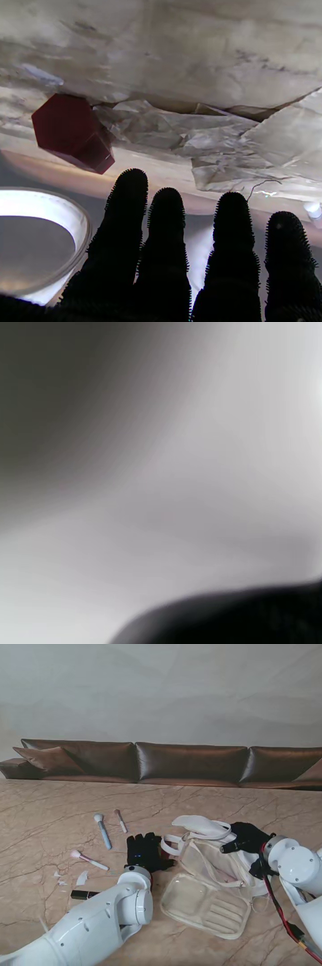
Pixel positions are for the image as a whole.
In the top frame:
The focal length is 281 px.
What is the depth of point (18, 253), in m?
0.42
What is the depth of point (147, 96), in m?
0.09
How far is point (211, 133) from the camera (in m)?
0.10
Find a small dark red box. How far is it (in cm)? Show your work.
Location: (73, 133)
Endpoints: (62, 159), (90, 105)
Apparent size = √((90 - 62)² + (159 - 105)²) = 61 px
Actual size ≈ 2.1 cm
Depth = focal length × actual size / apparent size = 281 × 2.1 / 61 = 9.7 cm
